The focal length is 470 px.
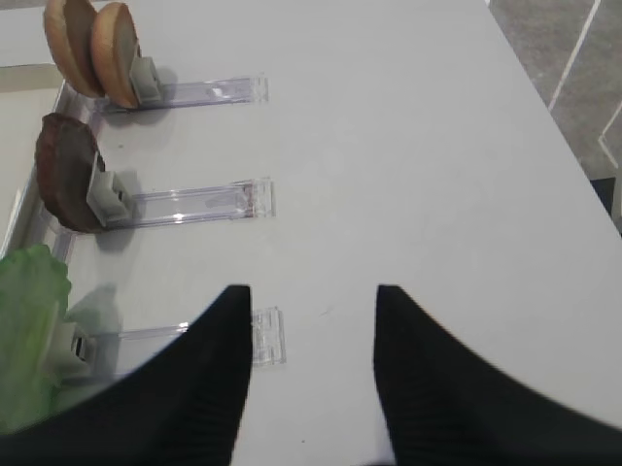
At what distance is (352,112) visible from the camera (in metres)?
0.464

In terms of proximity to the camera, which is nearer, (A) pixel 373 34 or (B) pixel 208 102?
(B) pixel 208 102

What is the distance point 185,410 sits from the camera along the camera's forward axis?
0.213ft

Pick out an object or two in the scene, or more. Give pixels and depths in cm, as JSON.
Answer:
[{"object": "table", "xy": [408, 146], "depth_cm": 43.6}]

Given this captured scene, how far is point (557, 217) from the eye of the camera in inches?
15.27

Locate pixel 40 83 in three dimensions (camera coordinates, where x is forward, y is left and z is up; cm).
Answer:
(47.4, 27.1, 13.4)

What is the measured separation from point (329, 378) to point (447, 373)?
0.239 meters

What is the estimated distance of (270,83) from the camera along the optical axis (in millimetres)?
492

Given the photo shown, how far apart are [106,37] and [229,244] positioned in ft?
0.620

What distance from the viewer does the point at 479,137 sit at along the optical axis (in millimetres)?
443

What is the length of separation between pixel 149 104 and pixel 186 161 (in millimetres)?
85

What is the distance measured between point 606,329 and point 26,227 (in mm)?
423

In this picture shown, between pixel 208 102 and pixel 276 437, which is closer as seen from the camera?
pixel 276 437

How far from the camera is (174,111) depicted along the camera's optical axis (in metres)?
0.461

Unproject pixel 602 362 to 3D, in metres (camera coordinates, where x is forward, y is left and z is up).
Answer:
(0.314, -0.189, -0.095)

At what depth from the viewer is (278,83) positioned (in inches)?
19.37

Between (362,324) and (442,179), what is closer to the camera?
(362,324)

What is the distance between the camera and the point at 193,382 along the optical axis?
0.073 meters
